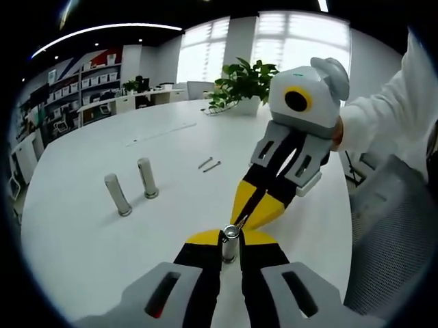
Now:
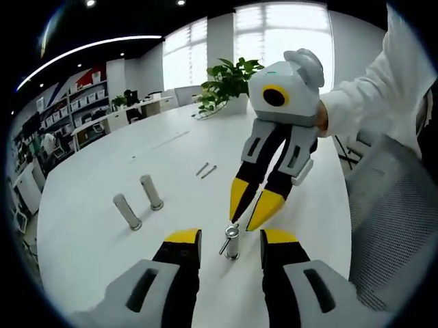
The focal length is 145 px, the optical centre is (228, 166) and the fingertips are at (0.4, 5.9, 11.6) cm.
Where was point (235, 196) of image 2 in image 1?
[240, 198]
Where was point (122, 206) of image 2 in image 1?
[113, 187]
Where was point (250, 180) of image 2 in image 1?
[258, 184]
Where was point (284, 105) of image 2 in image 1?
[305, 111]
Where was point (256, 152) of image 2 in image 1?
[267, 155]
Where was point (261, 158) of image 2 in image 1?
[272, 163]
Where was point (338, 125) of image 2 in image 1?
[351, 140]
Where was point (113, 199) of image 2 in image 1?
[104, 178]
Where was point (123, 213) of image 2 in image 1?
[113, 195]
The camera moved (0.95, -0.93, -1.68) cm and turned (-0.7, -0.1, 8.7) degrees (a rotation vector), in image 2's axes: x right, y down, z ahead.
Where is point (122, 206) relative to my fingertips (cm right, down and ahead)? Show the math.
Same point in image 1: (113, 187)
Lens distortion: too large to triangulate
Depth by eye ≈ 16.1 cm
Right of the camera ≈ -15.3 cm
Down from the camera ≈ 5.7 cm
Offset = (right, down, depth) - fingertips = (-15.3, 5.7, 16.1) - (0.4, 5.9, 11.6) = (-15.7, -0.2, 4.5) cm
Would the fingertips close on that exact spot? no
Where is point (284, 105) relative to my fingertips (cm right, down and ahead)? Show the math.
Same point in image 1: (305, 111)
Lens distortion: too large to triangulate
Depth by eye ≈ 12.7 cm
Right of the camera ≈ 5.5 cm
Down from the camera ≈ -6.0 cm
Offset = (right, down, depth) - fingertips = (5.5, -6.0, 12.7) - (0.4, 5.9, 11.6) = (5.1, -11.9, 1.1) cm
Would the fingertips close on that exact spot? no
